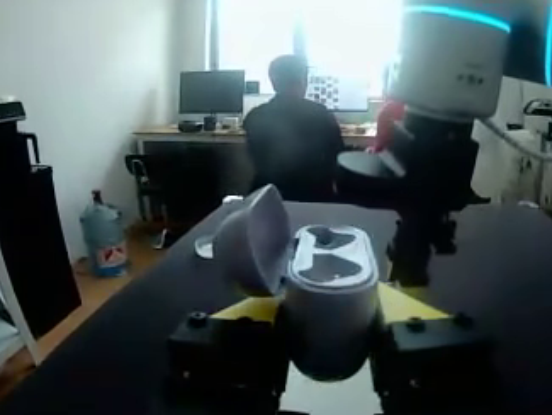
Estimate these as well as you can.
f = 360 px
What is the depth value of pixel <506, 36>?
Approx. 20.9 centimeters

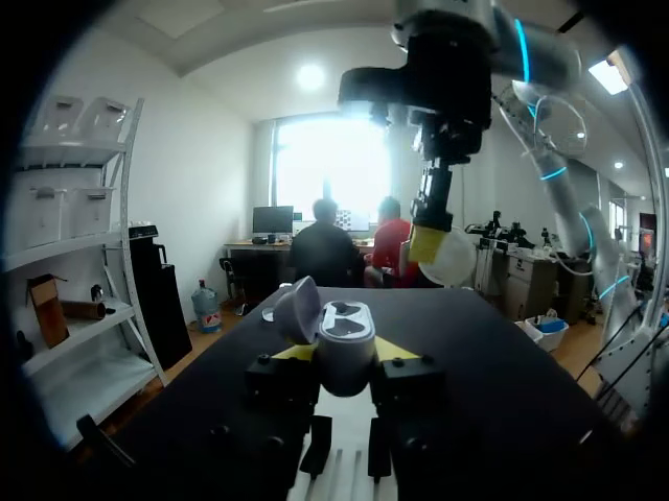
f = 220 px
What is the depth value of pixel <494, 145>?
Approx. 220.6 centimeters

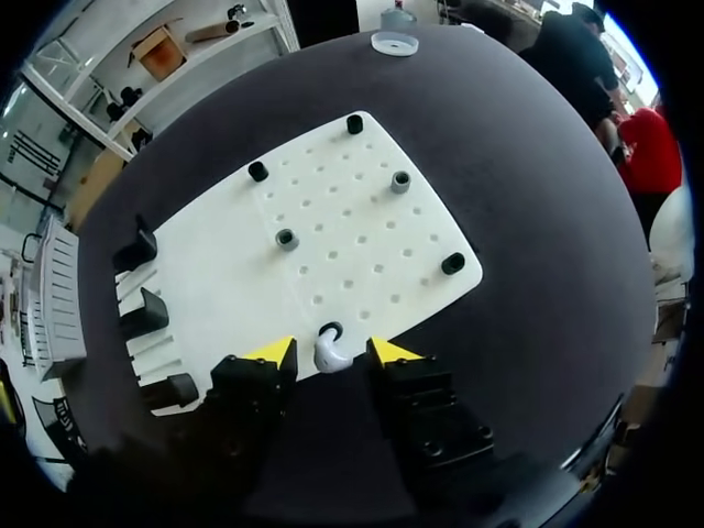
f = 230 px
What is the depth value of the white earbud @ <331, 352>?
Approx. 9.7 centimeters

